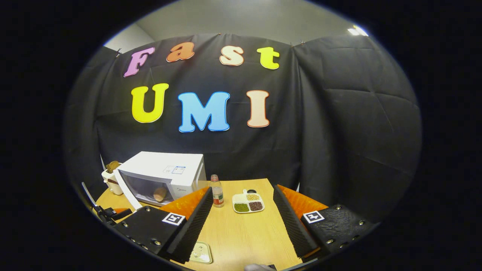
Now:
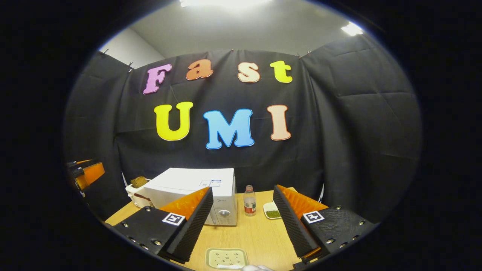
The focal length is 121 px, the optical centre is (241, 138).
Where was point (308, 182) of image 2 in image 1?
[283, 174]
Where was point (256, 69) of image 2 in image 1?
[240, 53]
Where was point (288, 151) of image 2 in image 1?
[265, 140]
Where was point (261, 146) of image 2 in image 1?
[236, 132]
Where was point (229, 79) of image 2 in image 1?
[210, 61]
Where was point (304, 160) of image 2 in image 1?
[281, 151]
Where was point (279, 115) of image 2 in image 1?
[258, 101]
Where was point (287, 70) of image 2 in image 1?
[274, 57]
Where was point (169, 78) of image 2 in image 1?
[150, 61]
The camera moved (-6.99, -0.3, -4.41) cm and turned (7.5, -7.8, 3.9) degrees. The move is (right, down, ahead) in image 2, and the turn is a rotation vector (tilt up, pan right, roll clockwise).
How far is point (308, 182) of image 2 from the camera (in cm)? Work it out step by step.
Match in image 1: (283, 174)
Lens distortion: too large to triangulate
Depth by eye ~ 87.7 cm
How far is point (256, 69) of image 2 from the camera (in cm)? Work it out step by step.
Match in image 1: (240, 53)
Lens distortion: too large to triangulate
Depth by eye ~ 84.5 cm
